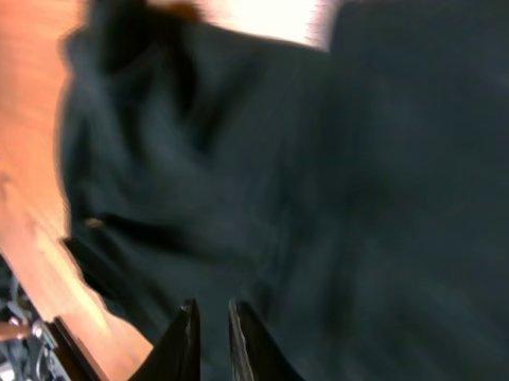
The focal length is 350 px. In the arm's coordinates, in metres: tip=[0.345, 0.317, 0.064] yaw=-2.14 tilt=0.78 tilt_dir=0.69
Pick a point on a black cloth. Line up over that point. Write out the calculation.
Black cloth: at (317, 184)
Spot straight below the gripper: (338, 245)
Error right in the image ≈ -0.010 m
Error up in the image ≈ 0.025 m
Image right, in the arm's axes = (cos(yaw), sin(yaw)) = (cos(-2.14), sin(-2.14)) = (-0.539, -0.842)
Image up, in the arm's axes = (-sin(yaw), cos(yaw)) = (0.842, -0.539)
Move = error right × image right + error up × image up = -0.010 × (-0.539, -0.842) + 0.025 × (0.842, -0.539) = (0.026, -0.005) m
New position = tip + move = (0.345, 0.317) + (0.026, -0.005) = (0.371, 0.312) m
Distance to move = √(0.026² + (-0.005)²) = 0.026 m
Lined up already (within 0.02 m)? 0.026 ≥ 0.02, so no
